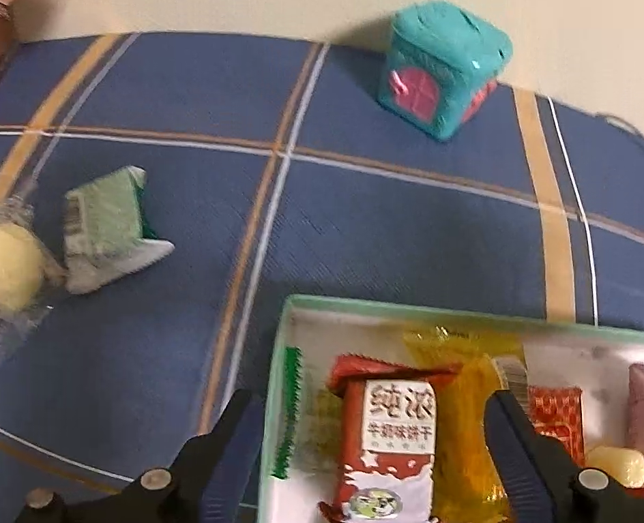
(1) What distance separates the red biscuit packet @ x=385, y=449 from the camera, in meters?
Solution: 0.157 meters
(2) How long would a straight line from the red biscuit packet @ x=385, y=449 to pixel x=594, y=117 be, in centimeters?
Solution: 41.7 centimeters
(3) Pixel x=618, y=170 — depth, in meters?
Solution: 0.330 meters
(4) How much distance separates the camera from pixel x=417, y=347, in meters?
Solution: 0.200 meters
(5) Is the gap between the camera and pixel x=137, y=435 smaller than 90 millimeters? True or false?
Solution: False
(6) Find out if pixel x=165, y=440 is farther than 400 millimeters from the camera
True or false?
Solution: False
